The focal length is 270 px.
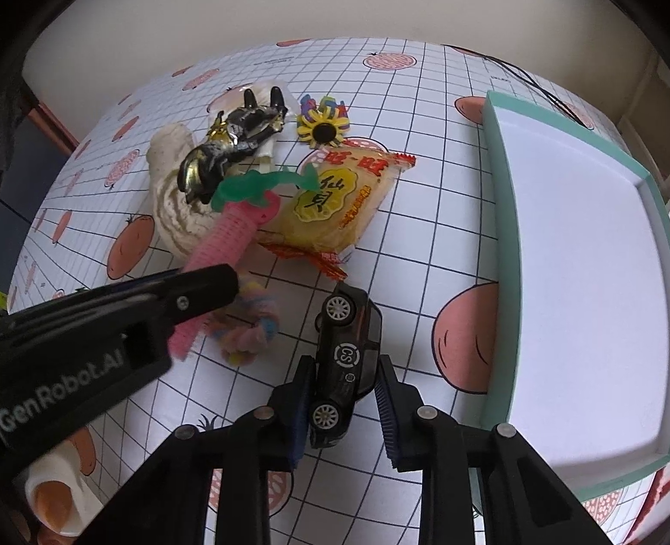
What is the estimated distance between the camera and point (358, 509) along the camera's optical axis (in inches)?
3.76

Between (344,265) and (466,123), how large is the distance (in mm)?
175

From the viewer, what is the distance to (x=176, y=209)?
5.34 inches

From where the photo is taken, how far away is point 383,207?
16.1 centimetres

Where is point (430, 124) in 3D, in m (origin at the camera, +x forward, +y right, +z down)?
(0.190, 0.079, -0.127)

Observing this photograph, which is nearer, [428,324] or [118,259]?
[428,324]

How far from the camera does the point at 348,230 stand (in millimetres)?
132

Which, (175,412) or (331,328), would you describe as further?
(175,412)

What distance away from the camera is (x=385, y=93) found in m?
0.217

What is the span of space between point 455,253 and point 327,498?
0.506ft

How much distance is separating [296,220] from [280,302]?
1.83 inches

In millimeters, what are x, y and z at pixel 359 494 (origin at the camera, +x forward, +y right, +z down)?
(99, 12, 112)

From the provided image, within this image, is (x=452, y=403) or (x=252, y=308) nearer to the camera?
(x=452, y=403)

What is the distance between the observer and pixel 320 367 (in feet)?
0.337

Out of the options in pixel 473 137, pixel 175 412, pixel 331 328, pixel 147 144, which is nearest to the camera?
pixel 331 328

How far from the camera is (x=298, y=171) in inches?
7.26

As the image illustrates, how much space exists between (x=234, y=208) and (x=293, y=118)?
0.139m

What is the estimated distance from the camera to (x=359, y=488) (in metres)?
0.101

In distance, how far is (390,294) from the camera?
139 mm

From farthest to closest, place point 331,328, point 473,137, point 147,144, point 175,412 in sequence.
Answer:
point 147,144
point 473,137
point 175,412
point 331,328

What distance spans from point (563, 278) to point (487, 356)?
0.078m

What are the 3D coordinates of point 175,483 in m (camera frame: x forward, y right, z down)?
(0.041, -0.041, 0.051)

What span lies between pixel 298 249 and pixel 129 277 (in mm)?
162
